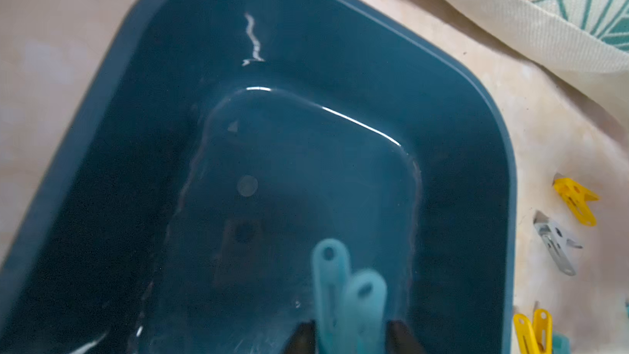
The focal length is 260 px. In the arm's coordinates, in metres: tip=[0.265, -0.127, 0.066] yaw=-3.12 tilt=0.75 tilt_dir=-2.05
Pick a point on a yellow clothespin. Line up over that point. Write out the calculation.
Yellow clothespin: at (533, 333)
Spot straight below the gripper: (310, 303)
Error right in the picture: about 0.171 m
Error up in the picture: about -0.035 m
Picture right, in the arm's axes = (cos(yaw), sin(yaw)) = (cos(-3.12), sin(-3.12)) = (-1.000, -0.022)
Picture up, in the arm's axes = (-sin(yaw), cos(yaw)) = (0.022, -1.000)
Move = error right * picture right + error up * picture up = 0.171 * (-1.000, -0.022) + (-0.035) * (0.022, -1.000) = (-0.172, 0.031) m
Goal = tip + move = (0.265, -0.127) + (-0.172, 0.031) = (0.093, -0.096) m
Length of the move = sqrt((-0.172)^2 + 0.031^2) = 0.175 m
Lined up before the move (within 0.02 m)? 0.175 >= 0.02, so no
